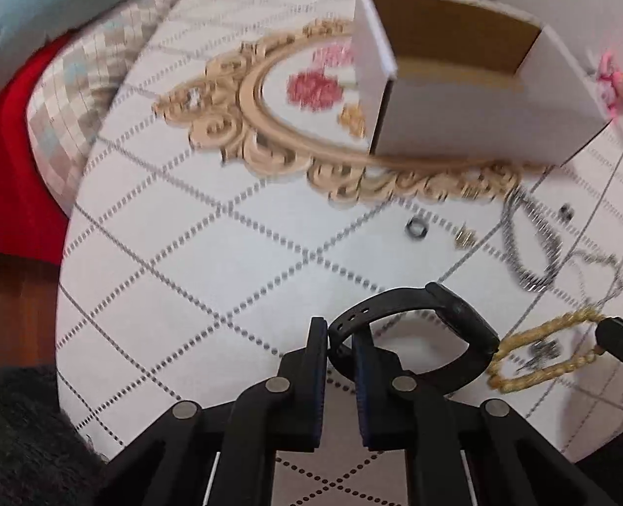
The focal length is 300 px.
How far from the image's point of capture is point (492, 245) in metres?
0.179

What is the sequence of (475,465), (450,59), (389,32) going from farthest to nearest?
(450,59) > (389,32) > (475,465)

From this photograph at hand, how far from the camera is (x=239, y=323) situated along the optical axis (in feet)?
0.558

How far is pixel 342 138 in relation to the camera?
0.203 meters

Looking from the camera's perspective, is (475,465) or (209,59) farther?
(209,59)

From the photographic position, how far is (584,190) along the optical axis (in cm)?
19.1

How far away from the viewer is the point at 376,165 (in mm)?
197

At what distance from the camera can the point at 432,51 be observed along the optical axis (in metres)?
0.225

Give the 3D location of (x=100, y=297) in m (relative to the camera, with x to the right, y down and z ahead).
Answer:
(-0.150, 0.032, 0.175)

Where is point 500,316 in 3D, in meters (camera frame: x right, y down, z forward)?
(0.122, 0.042, 0.166)

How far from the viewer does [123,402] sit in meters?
0.155

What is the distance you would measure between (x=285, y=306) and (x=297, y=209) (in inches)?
2.37

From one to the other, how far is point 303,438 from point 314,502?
13.1 cm

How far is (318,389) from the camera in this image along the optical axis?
7.8 centimetres

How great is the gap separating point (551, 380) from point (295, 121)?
270 millimetres

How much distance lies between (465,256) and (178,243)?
0.187 meters

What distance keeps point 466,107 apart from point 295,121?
0.397 feet

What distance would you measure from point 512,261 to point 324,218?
5.26 inches

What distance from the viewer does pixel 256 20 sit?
252mm

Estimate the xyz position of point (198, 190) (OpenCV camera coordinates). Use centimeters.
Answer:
(-7.8, -4.2, 19.4)

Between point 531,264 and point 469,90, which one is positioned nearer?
point 469,90

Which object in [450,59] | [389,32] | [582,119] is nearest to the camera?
[582,119]

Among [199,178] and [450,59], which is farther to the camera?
[450,59]
